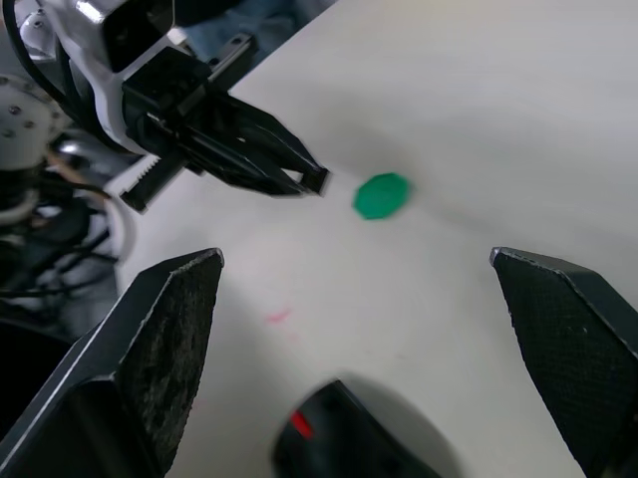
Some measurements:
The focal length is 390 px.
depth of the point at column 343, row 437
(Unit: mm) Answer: 186 mm
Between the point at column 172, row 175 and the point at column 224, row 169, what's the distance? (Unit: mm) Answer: 37 mm
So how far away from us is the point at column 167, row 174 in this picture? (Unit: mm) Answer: 212 mm
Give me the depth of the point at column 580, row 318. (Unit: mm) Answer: 67 mm
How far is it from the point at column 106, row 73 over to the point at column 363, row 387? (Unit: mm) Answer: 214 mm
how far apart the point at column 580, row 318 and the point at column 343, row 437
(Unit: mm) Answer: 148 mm
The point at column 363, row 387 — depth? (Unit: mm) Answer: 226 mm
